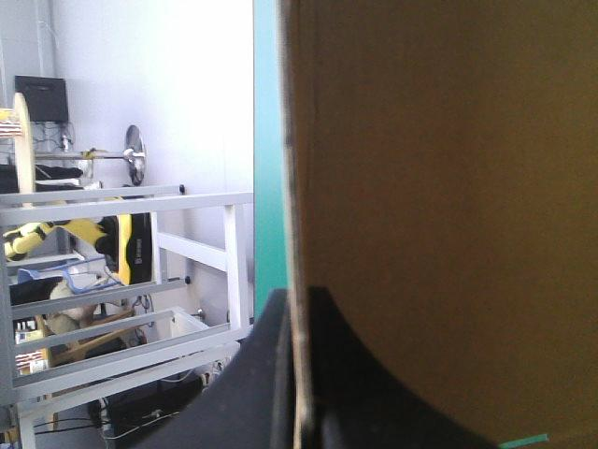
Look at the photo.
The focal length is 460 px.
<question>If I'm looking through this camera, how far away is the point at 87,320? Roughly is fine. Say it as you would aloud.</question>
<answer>Ten feet.</answer>
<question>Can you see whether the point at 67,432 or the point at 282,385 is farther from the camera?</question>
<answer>The point at 67,432.</answer>
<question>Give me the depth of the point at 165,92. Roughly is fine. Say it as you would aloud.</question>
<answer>Nine feet.</answer>
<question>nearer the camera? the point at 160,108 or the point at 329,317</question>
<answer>The point at 329,317.</answer>
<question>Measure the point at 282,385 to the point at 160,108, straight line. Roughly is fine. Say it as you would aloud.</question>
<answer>Ten feet.</answer>
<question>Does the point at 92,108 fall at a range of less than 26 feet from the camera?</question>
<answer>Yes.</answer>
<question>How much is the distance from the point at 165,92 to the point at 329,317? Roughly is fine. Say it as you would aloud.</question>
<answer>Nine feet.</answer>
